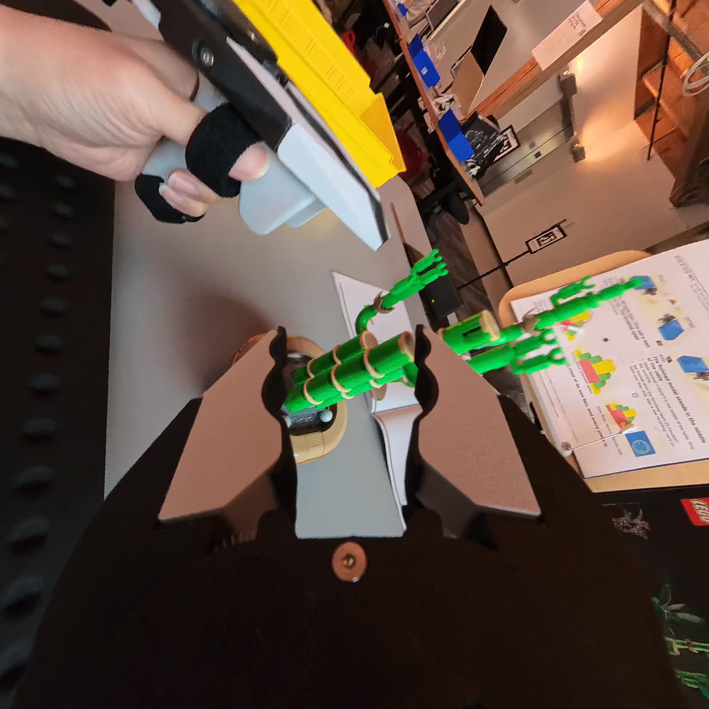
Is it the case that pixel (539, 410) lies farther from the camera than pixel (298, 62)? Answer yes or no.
Yes
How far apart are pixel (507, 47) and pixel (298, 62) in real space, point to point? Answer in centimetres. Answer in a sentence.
The actual distance between pixel (507, 47) and pixel (298, 62) is close to 697.9 cm.
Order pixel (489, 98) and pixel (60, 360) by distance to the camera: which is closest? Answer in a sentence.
Between pixel (489, 98) and pixel (60, 360), the lens is nearest to pixel (60, 360).
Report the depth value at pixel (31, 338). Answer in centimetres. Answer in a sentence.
The camera is separated from pixel (31, 338) by 14.7 cm.
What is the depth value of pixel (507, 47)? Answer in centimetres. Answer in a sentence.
Relative to the camera, pixel (507, 47) sits at a depth of 485.3 cm.
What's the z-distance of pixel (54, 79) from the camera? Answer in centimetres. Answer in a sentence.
The camera is separated from pixel (54, 79) by 12.4 cm.
